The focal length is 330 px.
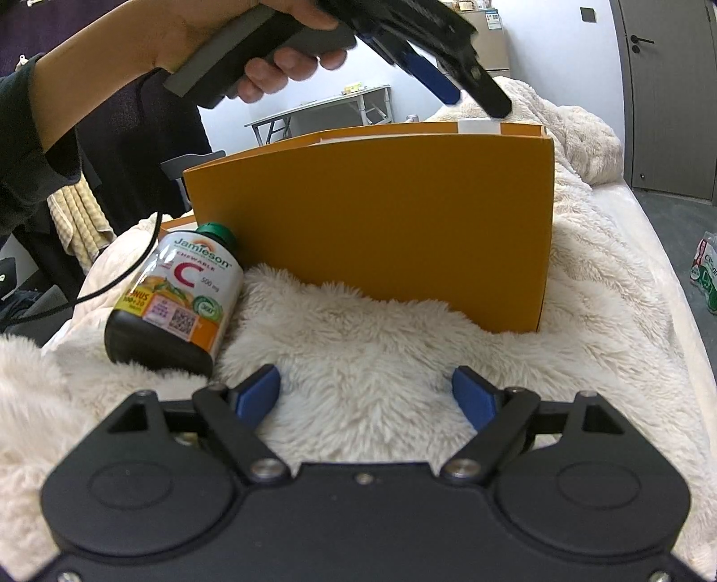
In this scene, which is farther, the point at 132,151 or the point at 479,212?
the point at 132,151

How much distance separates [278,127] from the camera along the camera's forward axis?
7.856 ft

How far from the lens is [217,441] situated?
6.4 cm

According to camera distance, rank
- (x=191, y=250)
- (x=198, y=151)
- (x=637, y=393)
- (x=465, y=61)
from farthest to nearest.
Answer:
1. (x=198, y=151)
2. (x=191, y=250)
3. (x=637, y=393)
4. (x=465, y=61)

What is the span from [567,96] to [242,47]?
2112 mm

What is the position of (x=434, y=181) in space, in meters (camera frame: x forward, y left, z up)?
(0.154, -0.033, 0.053)

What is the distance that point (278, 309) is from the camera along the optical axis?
0.211 meters

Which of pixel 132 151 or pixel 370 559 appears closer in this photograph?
pixel 370 559

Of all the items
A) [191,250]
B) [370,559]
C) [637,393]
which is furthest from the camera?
[191,250]

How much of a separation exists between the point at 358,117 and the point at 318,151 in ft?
6.704

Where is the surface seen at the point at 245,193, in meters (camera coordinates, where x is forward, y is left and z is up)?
(0.218, 0.088, 0.069)

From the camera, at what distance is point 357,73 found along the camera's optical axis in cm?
201.4

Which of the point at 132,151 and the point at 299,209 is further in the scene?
the point at 132,151

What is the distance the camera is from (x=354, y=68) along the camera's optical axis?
6.554 feet

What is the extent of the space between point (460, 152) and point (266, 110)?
2.979 m

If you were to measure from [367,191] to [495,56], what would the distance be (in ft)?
5.554

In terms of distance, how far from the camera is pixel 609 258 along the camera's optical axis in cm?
25.0

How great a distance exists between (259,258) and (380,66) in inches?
89.50

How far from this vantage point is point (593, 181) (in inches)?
24.53

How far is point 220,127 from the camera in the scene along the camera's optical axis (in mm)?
2315

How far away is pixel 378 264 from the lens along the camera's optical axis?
198mm

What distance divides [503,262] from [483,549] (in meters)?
0.148

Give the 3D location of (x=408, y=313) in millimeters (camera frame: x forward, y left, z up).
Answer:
(190, -23, -14)
